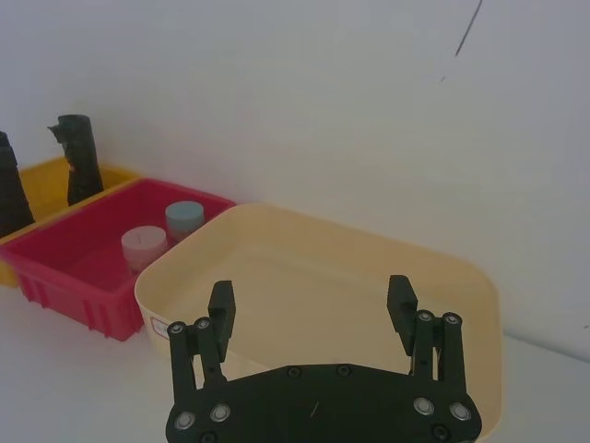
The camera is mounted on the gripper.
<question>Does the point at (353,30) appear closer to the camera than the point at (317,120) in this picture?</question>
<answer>Yes</answer>
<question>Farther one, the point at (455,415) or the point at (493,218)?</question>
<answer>point at (493,218)</answer>
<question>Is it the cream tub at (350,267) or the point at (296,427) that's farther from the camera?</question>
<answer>cream tub at (350,267)</answer>
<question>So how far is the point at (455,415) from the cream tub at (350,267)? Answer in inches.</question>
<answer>16.3</answer>
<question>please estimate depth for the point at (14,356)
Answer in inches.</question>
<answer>14.7</answer>
